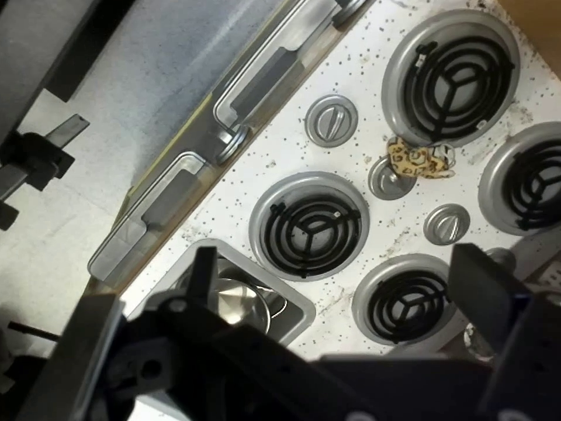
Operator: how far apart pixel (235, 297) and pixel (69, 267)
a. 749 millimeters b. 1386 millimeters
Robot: a.
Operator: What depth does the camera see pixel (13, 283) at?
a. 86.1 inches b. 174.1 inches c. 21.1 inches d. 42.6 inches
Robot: d.
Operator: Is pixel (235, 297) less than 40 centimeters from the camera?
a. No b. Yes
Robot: a.
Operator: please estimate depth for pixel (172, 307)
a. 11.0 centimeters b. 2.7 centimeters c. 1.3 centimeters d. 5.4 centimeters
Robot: a.
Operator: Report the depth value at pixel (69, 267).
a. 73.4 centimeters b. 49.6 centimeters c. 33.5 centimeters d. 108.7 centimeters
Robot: d.
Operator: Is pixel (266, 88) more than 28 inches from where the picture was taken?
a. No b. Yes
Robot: a.
